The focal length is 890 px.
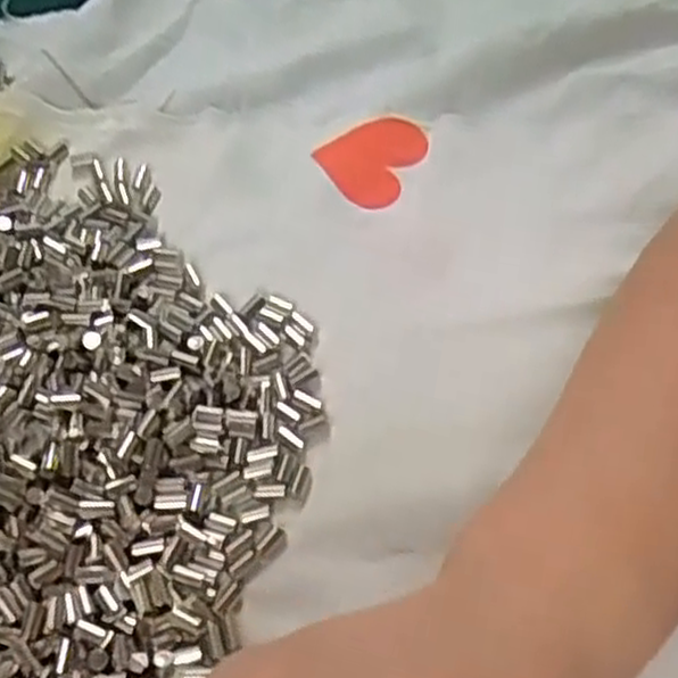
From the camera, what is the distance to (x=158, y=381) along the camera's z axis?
1.028ft

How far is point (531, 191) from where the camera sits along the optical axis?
346 millimetres

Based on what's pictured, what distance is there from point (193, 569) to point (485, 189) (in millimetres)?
181

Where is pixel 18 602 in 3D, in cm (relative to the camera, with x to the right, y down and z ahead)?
(-9.9, 8.1, 26.8)

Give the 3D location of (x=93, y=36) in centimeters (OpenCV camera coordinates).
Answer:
(-10.8, -13.2, 40.5)

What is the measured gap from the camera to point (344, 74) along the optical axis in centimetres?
38.6

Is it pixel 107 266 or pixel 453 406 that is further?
pixel 107 266

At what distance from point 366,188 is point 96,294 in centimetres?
11.2

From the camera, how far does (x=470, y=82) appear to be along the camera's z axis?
0.374 metres

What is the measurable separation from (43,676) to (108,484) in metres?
0.062

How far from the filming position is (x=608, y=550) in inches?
7.73

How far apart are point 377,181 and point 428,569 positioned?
0.158 metres

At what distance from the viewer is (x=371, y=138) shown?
36.5cm

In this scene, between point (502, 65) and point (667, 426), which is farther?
point (502, 65)

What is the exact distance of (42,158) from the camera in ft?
1.267

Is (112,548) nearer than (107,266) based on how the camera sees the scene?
Yes

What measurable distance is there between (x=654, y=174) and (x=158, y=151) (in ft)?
0.653

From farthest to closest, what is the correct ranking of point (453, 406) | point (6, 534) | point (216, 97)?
point (216, 97) > point (453, 406) > point (6, 534)

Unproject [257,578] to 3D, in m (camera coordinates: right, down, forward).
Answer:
(-0.026, 0.078, 0.281)

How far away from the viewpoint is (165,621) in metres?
0.270

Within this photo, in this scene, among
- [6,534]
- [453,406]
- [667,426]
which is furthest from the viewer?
[453,406]

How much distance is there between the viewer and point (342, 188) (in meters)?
0.358

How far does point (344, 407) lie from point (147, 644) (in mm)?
102
